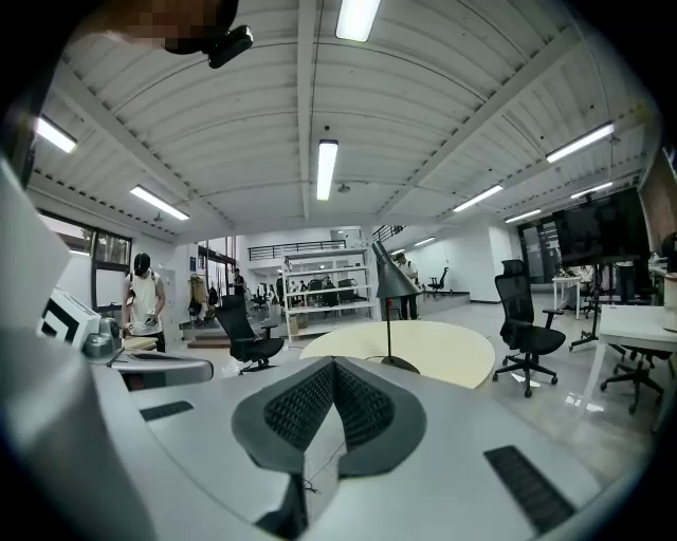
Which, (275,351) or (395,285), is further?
(275,351)

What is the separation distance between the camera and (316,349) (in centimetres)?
92.3

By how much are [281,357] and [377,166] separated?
3.637 m

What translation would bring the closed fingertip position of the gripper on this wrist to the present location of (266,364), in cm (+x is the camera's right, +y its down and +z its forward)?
(-90.1, 108.3, 177.5)

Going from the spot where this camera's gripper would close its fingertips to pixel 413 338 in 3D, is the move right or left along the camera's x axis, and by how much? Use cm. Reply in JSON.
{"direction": "right", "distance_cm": 49.2}

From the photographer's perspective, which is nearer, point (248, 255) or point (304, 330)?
point (304, 330)

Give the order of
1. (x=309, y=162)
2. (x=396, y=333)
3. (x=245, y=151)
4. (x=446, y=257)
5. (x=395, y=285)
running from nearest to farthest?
(x=395, y=285)
(x=396, y=333)
(x=245, y=151)
(x=309, y=162)
(x=446, y=257)

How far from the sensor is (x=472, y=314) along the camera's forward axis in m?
3.573

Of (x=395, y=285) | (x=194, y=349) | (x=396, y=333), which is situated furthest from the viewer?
(x=194, y=349)

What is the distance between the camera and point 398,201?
3268 mm

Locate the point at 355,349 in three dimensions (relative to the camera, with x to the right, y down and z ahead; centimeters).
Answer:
(12.0, 41.0, 87.6)

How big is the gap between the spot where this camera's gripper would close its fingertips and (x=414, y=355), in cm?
77.3

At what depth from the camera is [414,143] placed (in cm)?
176.8

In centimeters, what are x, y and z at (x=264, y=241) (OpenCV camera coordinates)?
(-260.9, -136.2, 564.0)

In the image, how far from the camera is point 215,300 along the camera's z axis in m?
4.631

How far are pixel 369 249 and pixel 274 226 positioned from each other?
254.0 centimetres

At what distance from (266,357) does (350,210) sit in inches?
148.94

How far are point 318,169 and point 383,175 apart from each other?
1.430m

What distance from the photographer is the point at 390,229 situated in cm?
639.9

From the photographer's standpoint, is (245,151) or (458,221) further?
(458,221)

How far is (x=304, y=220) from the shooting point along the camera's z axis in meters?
4.067

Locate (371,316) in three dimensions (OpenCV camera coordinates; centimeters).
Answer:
(93.3, 98.1, 396.9)

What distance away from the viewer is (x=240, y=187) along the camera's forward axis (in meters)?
2.415

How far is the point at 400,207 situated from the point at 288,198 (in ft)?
9.512

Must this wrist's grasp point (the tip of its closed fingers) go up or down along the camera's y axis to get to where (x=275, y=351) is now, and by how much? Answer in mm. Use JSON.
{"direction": "down", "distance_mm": 810}

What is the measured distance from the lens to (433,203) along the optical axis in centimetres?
369.3

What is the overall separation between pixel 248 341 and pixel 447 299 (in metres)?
5.718
